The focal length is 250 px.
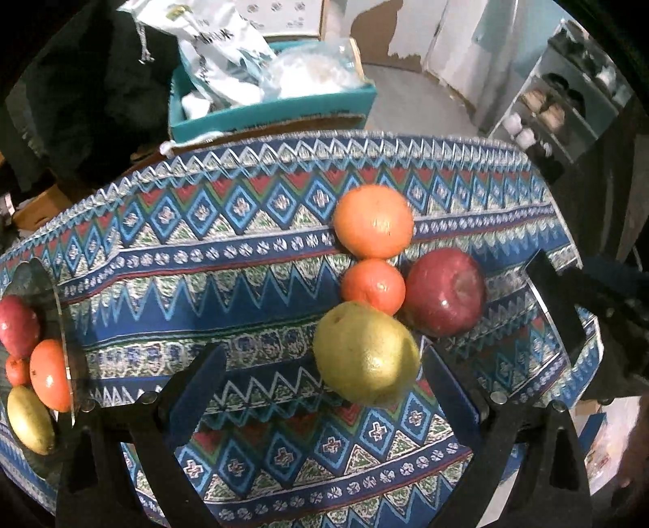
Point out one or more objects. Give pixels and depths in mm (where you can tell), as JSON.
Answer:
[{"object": "glass plate", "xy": [61, 325]}, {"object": "red apple", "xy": [443, 298], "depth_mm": 151}, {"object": "yellow fruit", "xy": [365, 357], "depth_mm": 122}]

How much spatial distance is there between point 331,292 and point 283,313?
4.3 centimetres

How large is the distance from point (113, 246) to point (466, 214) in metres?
0.375

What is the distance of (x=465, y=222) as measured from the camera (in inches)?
9.85

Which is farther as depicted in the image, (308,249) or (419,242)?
(419,242)

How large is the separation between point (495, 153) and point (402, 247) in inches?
10.78

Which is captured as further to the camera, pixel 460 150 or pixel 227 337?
pixel 460 150

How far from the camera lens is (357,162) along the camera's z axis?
0.234 metres

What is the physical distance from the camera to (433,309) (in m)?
0.154

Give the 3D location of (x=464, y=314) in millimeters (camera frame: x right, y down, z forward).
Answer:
(98, 28, 151)

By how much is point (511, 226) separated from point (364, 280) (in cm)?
25.0

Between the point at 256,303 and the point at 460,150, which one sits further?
the point at 460,150

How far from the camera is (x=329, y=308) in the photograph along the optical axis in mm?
196

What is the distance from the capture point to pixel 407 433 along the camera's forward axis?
16.1 centimetres

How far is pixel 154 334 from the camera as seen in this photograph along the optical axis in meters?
0.150

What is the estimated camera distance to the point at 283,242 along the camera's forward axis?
0.680ft

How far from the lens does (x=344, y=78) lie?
1.099 feet

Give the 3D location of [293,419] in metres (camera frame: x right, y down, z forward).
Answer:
(-0.021, 0.105, 0.157)
